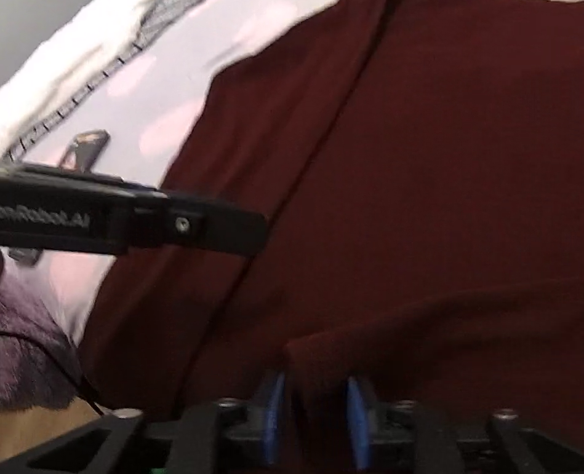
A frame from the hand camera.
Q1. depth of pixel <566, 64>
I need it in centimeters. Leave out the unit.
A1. 25

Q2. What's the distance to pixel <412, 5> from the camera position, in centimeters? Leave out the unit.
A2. 34

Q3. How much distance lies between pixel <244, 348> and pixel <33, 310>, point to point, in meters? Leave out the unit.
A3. 0.23

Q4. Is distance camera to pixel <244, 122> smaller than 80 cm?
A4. Yes.

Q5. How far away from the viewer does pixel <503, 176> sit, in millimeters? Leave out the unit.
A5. 229

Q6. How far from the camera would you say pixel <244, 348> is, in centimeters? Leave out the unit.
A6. 24

